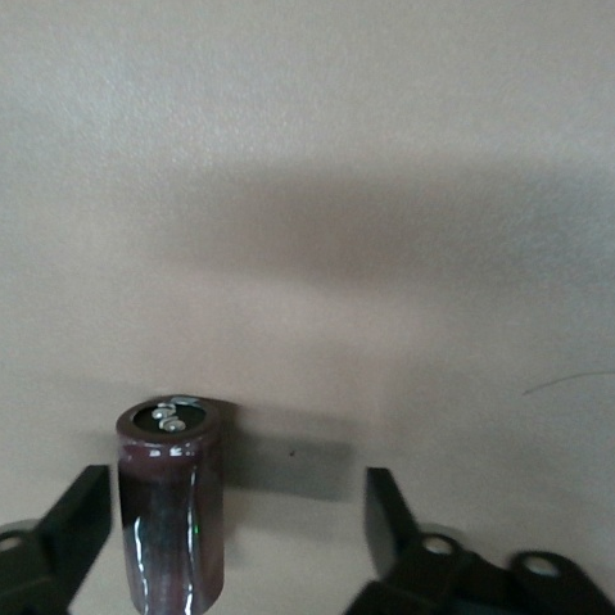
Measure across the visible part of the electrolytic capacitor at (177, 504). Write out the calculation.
Physical size: about 2.9 cm
Endpoints: (121, 506), (223, 504)
Size in pixels = sqrt((223 - 121)^2 + (506 - 504)^2) = 102 px
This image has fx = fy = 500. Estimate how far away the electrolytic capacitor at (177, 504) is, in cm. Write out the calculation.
Depth = focal length * physical size / size in pixels = 500 * 2.9 / 102 = 14.2 cm
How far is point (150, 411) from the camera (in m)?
0.152
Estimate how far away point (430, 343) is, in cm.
14.8
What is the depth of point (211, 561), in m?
0.148
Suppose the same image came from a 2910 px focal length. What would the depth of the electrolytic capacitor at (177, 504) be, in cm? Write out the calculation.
Depth = focal length * physical size / size in pixels = 2910 * 2.9 / 102 = 82.7 cm
